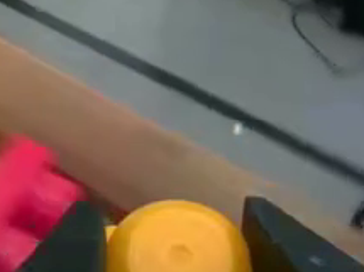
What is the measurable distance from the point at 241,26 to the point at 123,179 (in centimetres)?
190.7

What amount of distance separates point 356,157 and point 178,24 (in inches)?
31.18

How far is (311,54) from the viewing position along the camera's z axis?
201.0 cm

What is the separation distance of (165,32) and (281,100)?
49.1 cm

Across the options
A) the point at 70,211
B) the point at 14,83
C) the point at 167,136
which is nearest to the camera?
the point at 70,211

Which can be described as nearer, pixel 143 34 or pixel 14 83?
pixel 14 83

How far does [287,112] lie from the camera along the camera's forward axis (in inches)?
68.52

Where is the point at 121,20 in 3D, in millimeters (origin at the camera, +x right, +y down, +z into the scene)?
(-227, -419, 1974)

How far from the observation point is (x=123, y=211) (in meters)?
0.237

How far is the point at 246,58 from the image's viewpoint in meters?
1.926

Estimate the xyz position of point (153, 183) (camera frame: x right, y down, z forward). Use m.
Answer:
(-0.012, 0.019, 0.222)

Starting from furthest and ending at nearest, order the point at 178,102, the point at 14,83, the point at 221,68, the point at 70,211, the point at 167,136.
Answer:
the point at 221,68 > the point at 178,102 > the point at 14,83 > the point at 167,136 > the point at 70,211

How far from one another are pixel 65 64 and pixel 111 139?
1568 mm

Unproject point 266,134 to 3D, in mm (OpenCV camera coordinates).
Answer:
(242, -6, 1651)

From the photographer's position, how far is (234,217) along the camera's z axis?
21.1 centimetres

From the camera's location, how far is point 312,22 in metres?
2.174

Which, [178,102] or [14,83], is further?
[178,102]

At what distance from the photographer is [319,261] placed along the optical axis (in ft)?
0.262

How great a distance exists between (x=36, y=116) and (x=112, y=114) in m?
0.042

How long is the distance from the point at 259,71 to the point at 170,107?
0.387 m

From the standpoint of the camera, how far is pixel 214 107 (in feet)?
5.600

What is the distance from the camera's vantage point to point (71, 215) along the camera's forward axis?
0.096 metres

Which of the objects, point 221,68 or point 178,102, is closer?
point 178,102
